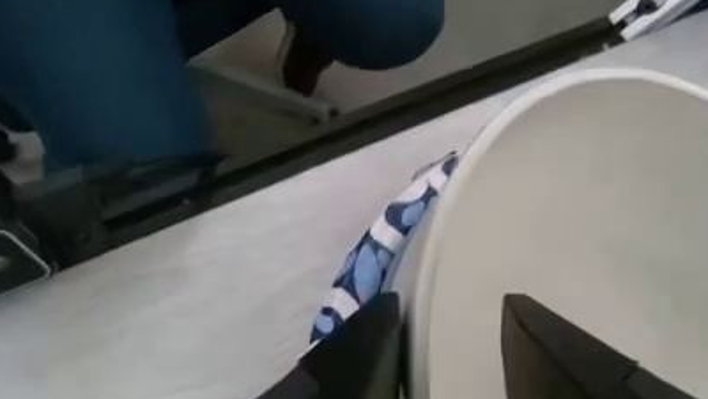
I'd like the distance from the camera to the spot at (500, 249). Give it in millimetres.
Answer: 146 millimeters
The cream bowl @ (654, 270) — depth? Give it in millimetres.
Answer: 166 millimeters
From this vantage point, how far off is the spot at (553, 233)? Give it in millimetres.
Answer: 155 millimeters
